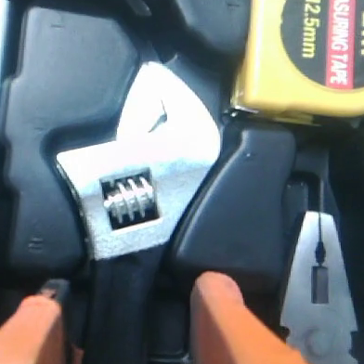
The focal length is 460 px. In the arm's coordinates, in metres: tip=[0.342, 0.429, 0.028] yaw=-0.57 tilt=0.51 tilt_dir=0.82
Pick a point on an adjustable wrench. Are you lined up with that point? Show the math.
Adjustable wrench: pixel (142, 185)
Spot straight below the gripper: (128, 305)
Error right in the image ~ 0.003 m
Error up in the image ~ 0.035 m
Image right, in the arm's axes = (cos(yaw), sin(yaw)) = (cos(-0.57), sin(-0.57)) = (0.842, -0.540)
Image up, in the arm's axes = (-sin(yaw), cos(yaw)) = (0.540, 0.842)
Move = error right * image right + error up * image up = 0.003 * (0.842, -0.540) + 0.035 * (0.540, 0.842) = (0.021, 0.028) m
Target = tip + move = (0.342, 0.429) + (0.021, 0.028) = (0.363, 0.457) m
Distance to move = sqrt(0.021**2 + 0.028**2) = 0.035 m
Lined up (within 0.02 m)? 0.035 >= 0.02, so no
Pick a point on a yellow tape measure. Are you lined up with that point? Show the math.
Yellow tape measure: pixel (332, 46)
Spot straight below the gripper: (128, 305)
Error right in the image ~ 0.064 m
Error up in the image ~ 0.083 m
Image right, in the arm's axes = (cos(yaw), sin(yaw)) = (cos(-0.57), sin(-0.57)) = (0.842, -0.540)
Image up, in the arm's axes = (-sin(yaw), cos(yaw)) = (0.540, 0.842)
Move = error right * image right + error up * image up = 0.064 * (0.842, -0.540) + 0.083 * (0.540, 0.842) = (0.099, 0.035) m
Target = tip + move = (0.342, 0.429) + (0.099, 0.035) = (0.441, 0.464) m
Distance to move = sqrt(0.099**2 + 0.035**2) = 0.105 m
Lined up (within 0.02 m)? 0.105 >= 0.02, so no
